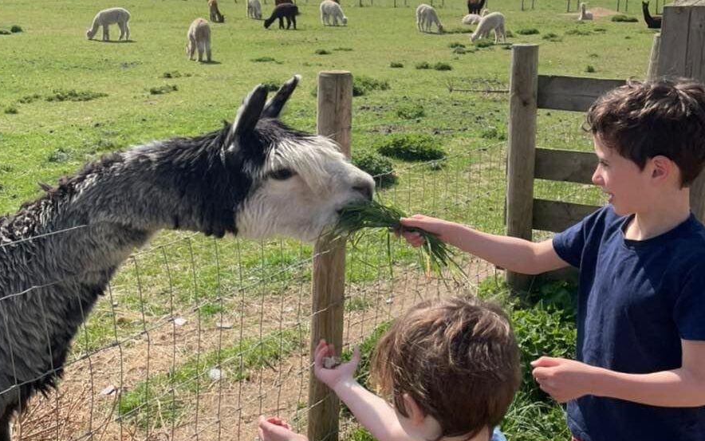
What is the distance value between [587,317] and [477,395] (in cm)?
109

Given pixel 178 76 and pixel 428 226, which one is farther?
pixel 178 76

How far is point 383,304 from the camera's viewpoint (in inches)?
245

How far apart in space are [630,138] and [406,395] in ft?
3.64

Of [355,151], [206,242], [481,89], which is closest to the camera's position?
[206,242]

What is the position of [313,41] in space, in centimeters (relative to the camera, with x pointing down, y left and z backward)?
(-690, 152, -2975)

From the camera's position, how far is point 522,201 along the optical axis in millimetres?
5130

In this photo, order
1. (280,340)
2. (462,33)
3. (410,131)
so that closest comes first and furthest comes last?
(280,340) < (410,131) < (462,33)

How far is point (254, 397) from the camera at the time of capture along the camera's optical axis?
4854mm

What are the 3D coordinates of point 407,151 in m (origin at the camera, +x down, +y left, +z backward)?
(-0.98, -0.77, -10.89)

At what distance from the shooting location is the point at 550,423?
4158 mm

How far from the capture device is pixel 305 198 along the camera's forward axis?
3567 millimetres

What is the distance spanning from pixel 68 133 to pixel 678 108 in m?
11.6

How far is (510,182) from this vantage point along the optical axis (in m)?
5.16

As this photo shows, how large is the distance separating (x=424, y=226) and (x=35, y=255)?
66.7 inches

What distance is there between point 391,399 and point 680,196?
114 cm

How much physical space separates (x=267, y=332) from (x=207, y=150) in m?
2.56

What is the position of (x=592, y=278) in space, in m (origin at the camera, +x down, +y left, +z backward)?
(0.22, -0.89, -2.86)

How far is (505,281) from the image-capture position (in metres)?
5.47

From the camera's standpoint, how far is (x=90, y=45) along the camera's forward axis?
93.4ft

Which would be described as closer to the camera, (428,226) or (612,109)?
(612,109)

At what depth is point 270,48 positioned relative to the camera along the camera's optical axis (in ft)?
90.4

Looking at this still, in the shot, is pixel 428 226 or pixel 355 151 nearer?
pixel 428 226
